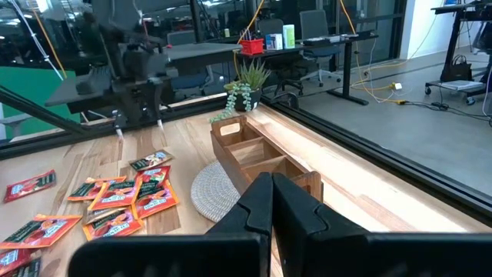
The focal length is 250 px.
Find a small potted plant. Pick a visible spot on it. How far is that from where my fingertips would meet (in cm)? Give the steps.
Where the fingertips would meet: at (275, 181), depth ≈ 10.9 cm
Small potted plant: at (243, 89), depth ≈ 69.3 cm
Ahead = object depth - fingertip depth = 69.3 - 10.9 = 58.4 cm
Right of the fingertips ≈ -3.3 cm
Down from the fingertips ≈ -15.7 cm
Total distance = sqrt(ahead^2 + right^2 + down^2) = sqrt(58.4^2 + (-3.3)^2 + (-15.7)^2) = 60.6 cm
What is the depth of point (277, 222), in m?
0.087
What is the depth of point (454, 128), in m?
2.288
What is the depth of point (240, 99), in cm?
70.5
